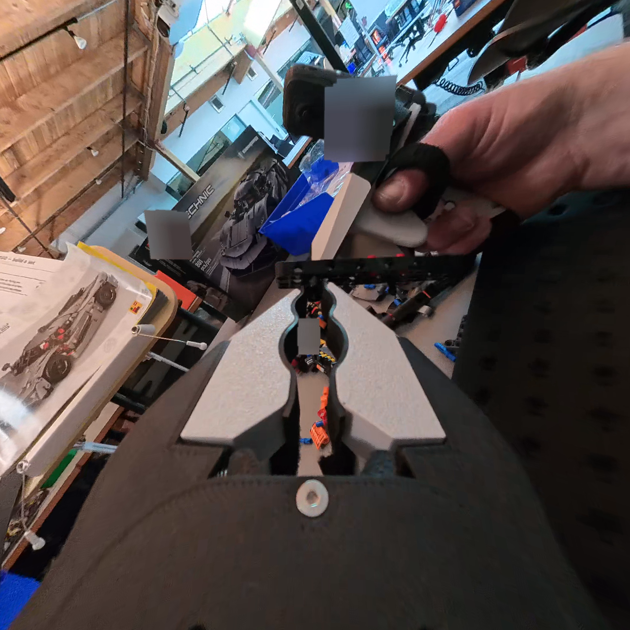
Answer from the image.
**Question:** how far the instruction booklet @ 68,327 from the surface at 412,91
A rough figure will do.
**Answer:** Approx. 49 cm

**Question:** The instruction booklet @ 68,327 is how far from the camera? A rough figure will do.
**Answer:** Approx. 37 cm

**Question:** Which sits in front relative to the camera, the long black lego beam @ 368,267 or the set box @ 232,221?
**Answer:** The long black lego beam

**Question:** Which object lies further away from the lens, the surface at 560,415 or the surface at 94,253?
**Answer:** The surface at 94,253

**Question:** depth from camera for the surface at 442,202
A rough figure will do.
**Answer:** Approx. 18 cm

